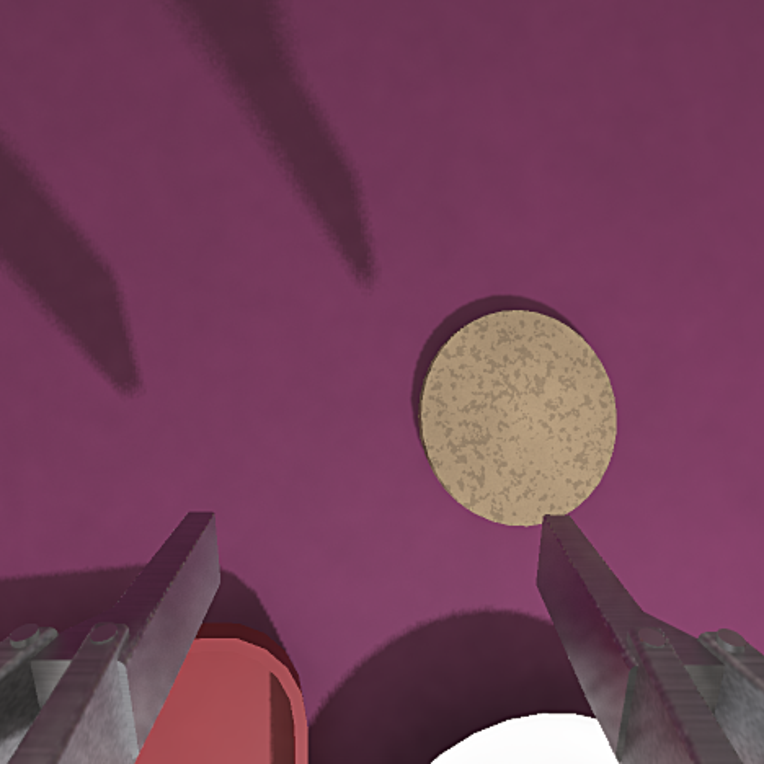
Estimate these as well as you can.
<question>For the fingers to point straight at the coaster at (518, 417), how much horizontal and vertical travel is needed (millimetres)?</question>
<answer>right by 58, then up by 15</answer>
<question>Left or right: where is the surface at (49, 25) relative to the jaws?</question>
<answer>left</answer>
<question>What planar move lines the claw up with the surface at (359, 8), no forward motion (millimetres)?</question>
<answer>left by 8, then up by 181</answer>
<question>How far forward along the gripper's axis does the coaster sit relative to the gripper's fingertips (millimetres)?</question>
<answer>70</answer>
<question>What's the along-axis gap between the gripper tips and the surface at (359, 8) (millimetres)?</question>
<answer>119</answer>
